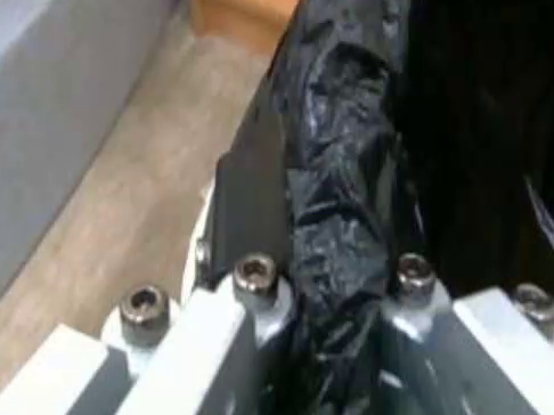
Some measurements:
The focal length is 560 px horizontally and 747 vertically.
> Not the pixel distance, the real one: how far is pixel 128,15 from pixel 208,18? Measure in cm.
Close to 12.9 cm.
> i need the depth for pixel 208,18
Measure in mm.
Roughly 705 mm.
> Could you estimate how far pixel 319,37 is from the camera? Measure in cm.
About 12.2 cm from the camera.
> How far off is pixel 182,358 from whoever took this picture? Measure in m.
Close to 0.080 m.
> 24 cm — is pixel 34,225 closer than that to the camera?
no
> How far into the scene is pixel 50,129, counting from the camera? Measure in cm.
Depth: 52.4 cm.
